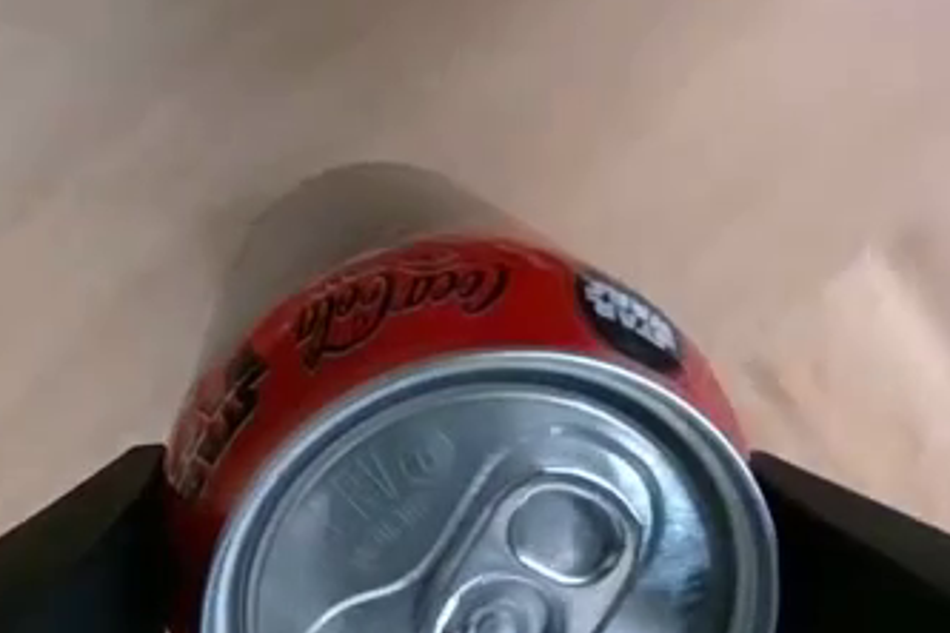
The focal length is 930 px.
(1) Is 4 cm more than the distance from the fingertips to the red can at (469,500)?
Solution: Yep
